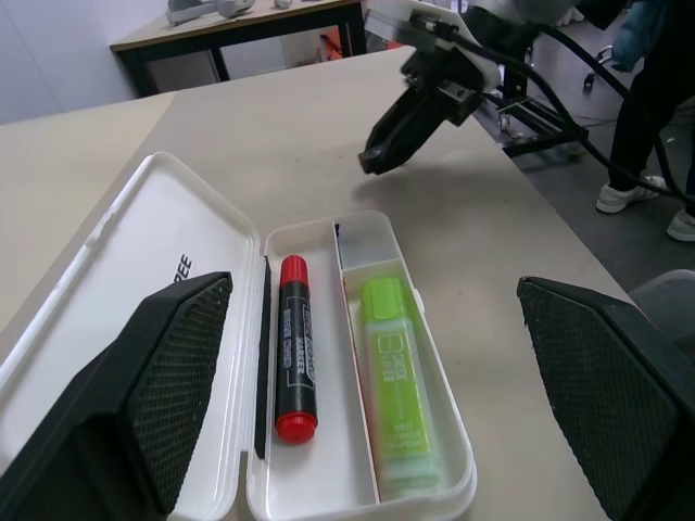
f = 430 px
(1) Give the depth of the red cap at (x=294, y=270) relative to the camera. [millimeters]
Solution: 260 millimeters
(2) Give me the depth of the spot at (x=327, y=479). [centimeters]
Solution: 17.7 centimeters
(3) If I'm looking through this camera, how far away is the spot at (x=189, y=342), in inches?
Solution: 3.0 inches
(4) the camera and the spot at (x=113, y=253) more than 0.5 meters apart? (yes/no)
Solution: no
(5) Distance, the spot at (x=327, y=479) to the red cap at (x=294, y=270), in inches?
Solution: 4.8 inches
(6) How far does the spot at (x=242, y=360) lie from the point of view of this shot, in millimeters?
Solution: 211 millimeters
